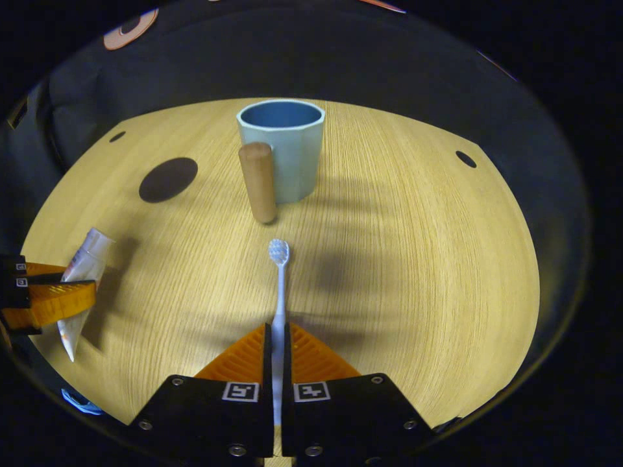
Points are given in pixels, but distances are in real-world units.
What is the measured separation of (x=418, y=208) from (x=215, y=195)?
0.818 feet

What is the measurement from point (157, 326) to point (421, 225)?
309 millimetres

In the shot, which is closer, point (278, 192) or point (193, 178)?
point (278, 192)

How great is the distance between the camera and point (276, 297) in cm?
16.8

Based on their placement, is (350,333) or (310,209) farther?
(310,209)

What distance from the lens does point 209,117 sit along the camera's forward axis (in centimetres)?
33.4

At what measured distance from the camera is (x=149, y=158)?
0.26 m

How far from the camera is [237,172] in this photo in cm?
24.1

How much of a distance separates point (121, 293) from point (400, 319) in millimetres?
288

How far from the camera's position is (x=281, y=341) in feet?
0.41

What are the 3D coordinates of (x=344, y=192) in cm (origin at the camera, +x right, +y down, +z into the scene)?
(4.0, -5.4, 23.8)

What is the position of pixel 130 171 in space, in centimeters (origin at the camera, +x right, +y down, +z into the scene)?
(-30.2, -12.8, 23.9)

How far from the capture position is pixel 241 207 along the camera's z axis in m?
0.21

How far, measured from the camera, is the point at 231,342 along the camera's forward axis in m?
0.14

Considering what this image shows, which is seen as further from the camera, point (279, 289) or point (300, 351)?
point (279, 289)

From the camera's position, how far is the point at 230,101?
386 mm

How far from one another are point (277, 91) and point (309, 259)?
0.45 metres

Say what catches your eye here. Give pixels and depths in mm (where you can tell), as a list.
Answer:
- pale green cup [283,152]: 158 mm
- tube [82,275]
- coaster [168,179]: 229 mm
- white toothbrush [280,285]: 166 mm
- wooden handle [257,183]: 152 mm
